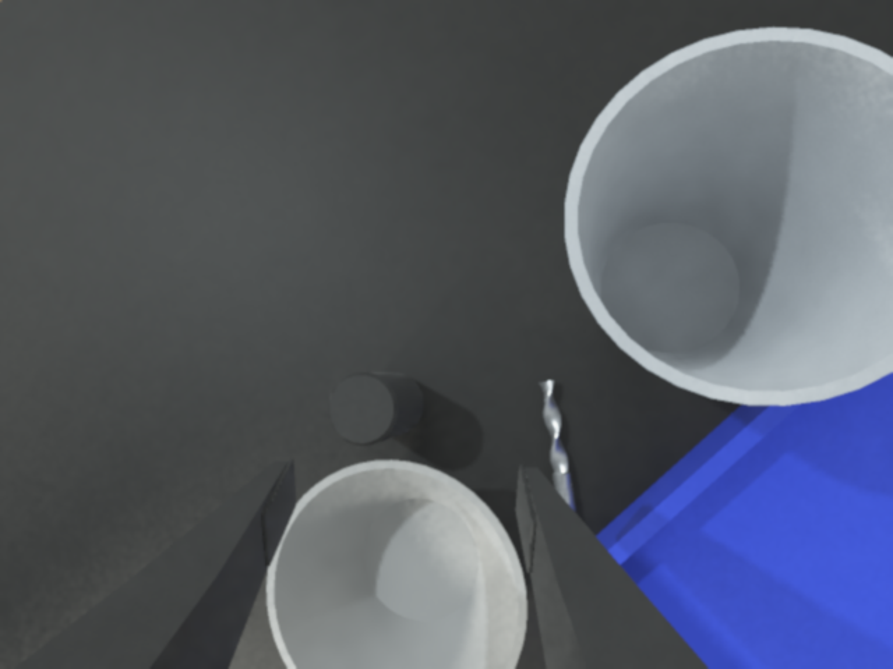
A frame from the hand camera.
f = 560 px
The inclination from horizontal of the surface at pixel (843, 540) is 0 degrees.
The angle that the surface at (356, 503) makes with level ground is 65 degrees.
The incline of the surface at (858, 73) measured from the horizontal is 83 degrees.
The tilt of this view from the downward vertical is 12 degrees.
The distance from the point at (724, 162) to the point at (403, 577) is 19.8 centimetres.
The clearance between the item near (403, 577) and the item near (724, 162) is 7.0 centimetres.
